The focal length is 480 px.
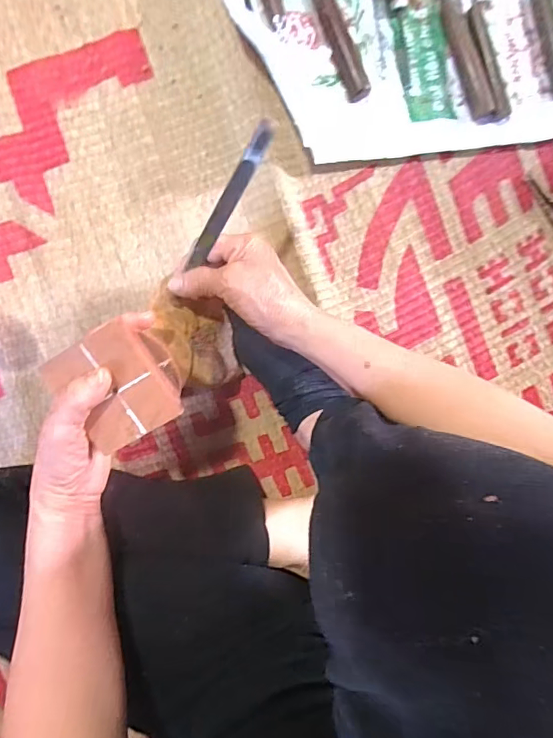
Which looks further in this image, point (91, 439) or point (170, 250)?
point (170, 250)

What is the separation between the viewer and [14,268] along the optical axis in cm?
46.7

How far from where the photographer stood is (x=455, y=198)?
513 millimetres

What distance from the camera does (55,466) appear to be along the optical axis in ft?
1.08

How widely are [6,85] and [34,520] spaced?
1.345 ft

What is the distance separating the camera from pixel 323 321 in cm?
36.4

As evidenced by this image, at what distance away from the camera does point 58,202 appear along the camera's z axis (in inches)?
18.48

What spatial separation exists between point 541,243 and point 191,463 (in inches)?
17.09

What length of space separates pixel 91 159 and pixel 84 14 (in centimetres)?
13.0

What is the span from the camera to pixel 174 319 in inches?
16.86

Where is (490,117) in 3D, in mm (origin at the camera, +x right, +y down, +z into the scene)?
(211, -248, 500)

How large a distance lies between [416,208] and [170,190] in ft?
0.82

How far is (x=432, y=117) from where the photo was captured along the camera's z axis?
497 mm

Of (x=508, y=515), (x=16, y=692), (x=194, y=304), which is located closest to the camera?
(x=508, y=515)

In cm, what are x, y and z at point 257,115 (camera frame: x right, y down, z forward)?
(-1.9, -24.5, 47.4)

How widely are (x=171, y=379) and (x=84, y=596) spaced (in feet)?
0.56

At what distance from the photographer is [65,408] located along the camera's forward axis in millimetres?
310

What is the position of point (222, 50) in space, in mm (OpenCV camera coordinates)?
(-53, -302, 466)

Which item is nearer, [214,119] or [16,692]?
[16,692]

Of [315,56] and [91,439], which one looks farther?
[315,56]

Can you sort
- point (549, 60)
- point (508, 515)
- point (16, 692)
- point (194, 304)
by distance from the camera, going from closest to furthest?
1. point (508, 515)
2. point (16, 692)
3. point (194, 304)
4. point (549, 60)

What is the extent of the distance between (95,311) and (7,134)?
0.611 ft

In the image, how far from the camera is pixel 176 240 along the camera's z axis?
19.06 inches
